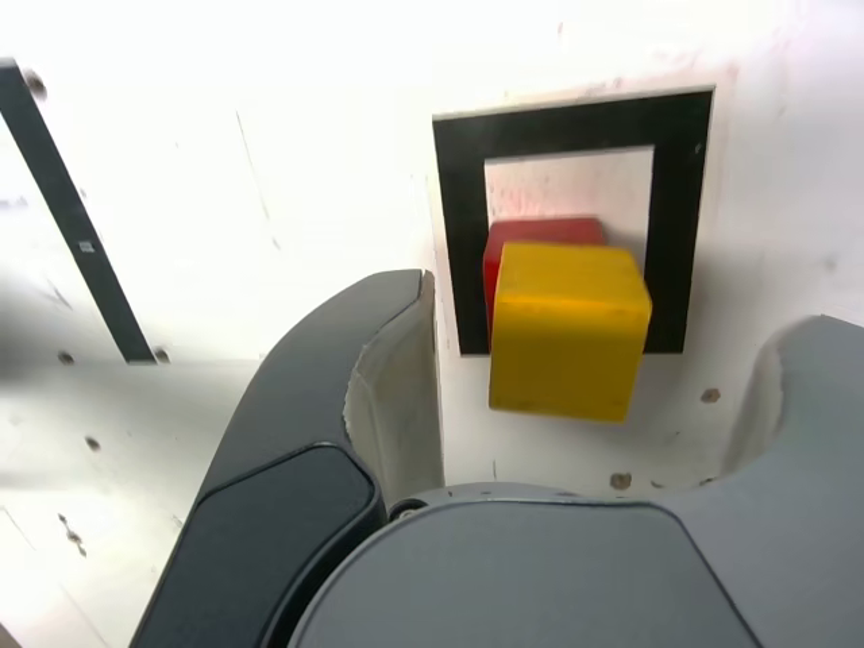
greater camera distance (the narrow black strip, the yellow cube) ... narrow black strip
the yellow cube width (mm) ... 40
